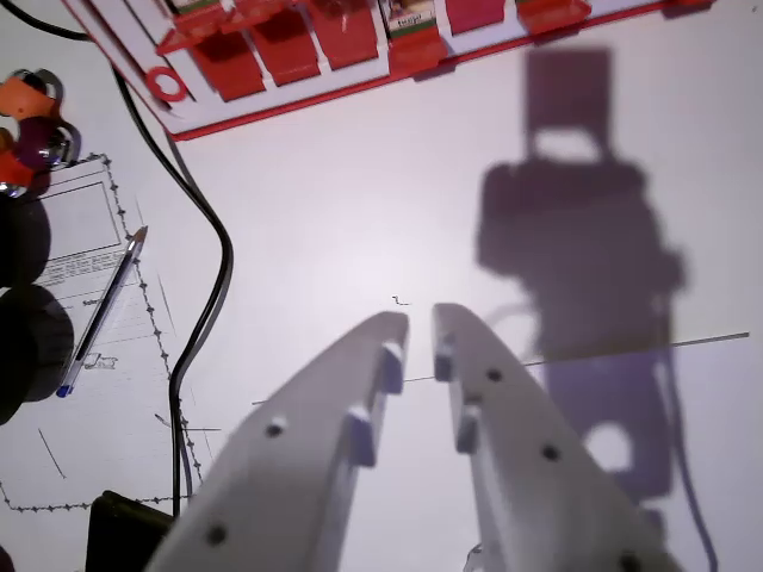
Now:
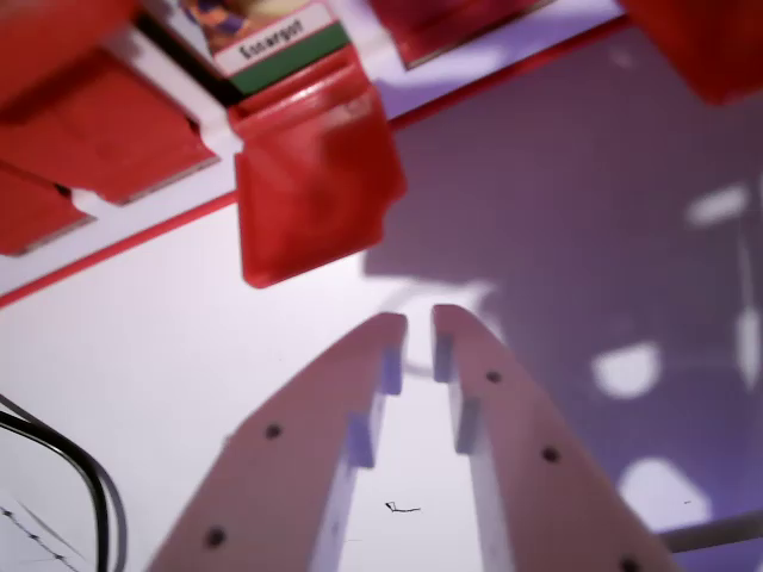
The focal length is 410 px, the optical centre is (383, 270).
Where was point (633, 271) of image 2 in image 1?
[534, 152]
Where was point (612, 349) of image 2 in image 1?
[523, 197]
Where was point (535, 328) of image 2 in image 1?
[487, 179]
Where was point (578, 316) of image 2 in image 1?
[508, 174]
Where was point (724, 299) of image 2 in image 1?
[576, 173]
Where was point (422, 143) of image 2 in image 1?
[448, 77]
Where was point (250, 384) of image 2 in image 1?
[336, 196]
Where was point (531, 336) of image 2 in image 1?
[484, 184]
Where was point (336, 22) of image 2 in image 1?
[429, 9]
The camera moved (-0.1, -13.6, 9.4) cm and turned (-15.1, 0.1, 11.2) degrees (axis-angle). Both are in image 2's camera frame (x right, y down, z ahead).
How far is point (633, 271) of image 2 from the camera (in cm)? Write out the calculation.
Same point in image 1: (534, 152)
Lens distortion: small
Corrected for the turn = (534, 152) rotated by (15.1, -0.1, -11.2) degrees = (513, -10)
Shift in y = -10 - 271 = -281 px
Pixels from centre = -10 - 270 = -280 px
Depth = (focal length * move down - pixels from centre * move ahead) / shift = (410 * (-13.6) - (-280) * 9.4) / (-281) = (-5576 - (-2632)) / (-281) = -2944 / (-281) = 10.5 cm
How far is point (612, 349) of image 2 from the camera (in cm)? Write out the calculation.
Same point in image 1: (523, 197)
Lens distortion: small
Corrected for the turn = (523, 197) rotated by (15.1, -0.1, -11.2) degrees = (506, 48)
Shift in y = 48 - 349 = -301 px
Pixels from centre = 48 - 270 = -222 px
Depth = (focal length * move down - pixels from centre * move ahead) / shift = (410 * (-13.6) - (-222) * 9.4) / (-301) = (-5576 - (-2086.8)) / (-301) = -3489.2 / (-301) = 11.6 cm
